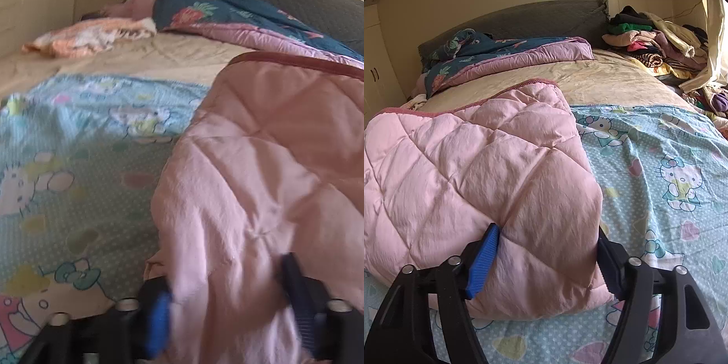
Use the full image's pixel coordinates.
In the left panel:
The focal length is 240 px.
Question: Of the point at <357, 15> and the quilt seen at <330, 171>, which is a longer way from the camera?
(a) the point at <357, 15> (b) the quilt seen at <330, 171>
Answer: (a)

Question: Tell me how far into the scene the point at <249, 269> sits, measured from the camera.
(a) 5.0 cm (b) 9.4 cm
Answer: (b)

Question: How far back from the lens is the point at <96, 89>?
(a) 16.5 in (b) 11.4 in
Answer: (a)

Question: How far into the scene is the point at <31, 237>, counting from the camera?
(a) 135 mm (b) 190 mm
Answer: (b)

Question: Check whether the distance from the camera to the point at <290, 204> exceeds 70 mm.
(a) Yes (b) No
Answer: (a)

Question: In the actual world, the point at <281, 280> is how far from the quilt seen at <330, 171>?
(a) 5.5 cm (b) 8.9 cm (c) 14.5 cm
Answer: (b)

